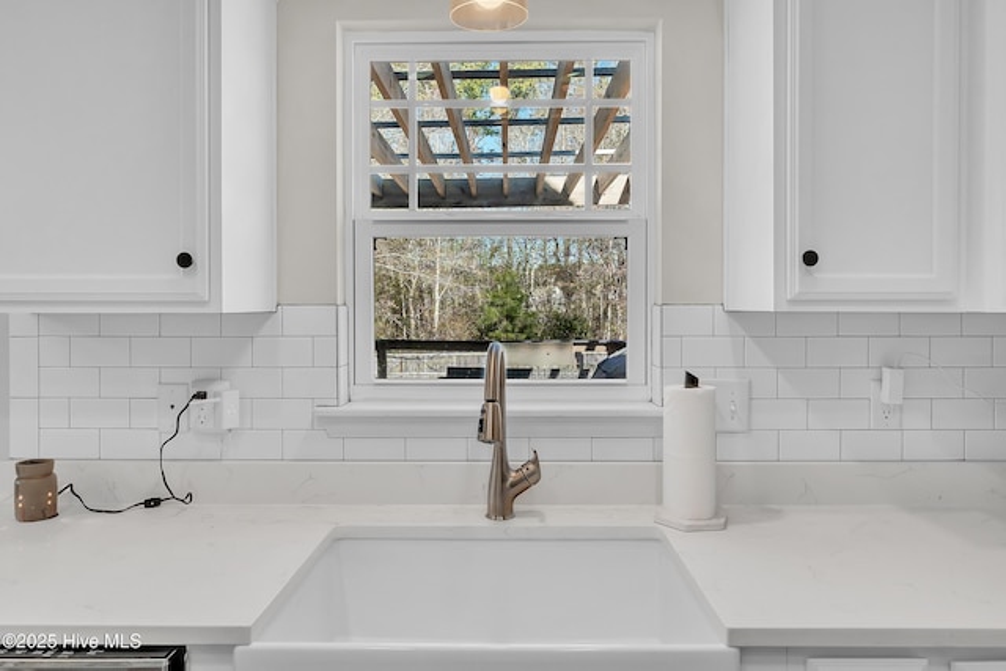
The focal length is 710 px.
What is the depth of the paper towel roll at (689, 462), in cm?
160.8
